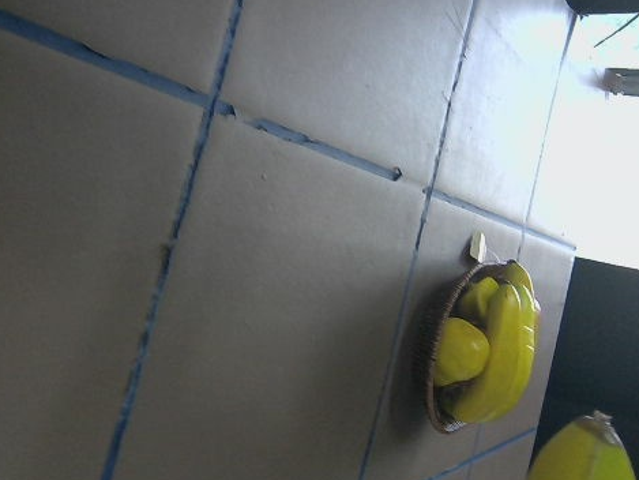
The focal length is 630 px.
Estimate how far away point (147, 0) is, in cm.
40.4
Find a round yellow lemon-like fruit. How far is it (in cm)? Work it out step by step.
Position in the image: (462, 351)
Edge pixels: (455, 382), (470, 323)
Size in the image = √((470 - 455)² + (382 - 323)²) = 61 px
Physical size ≈ 7.3 cm
Distance = focal length · physical size / size in the image = 630 · 7.3 / 61 = 75.4 cm
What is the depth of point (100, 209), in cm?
39.7
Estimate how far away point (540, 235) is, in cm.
115.9
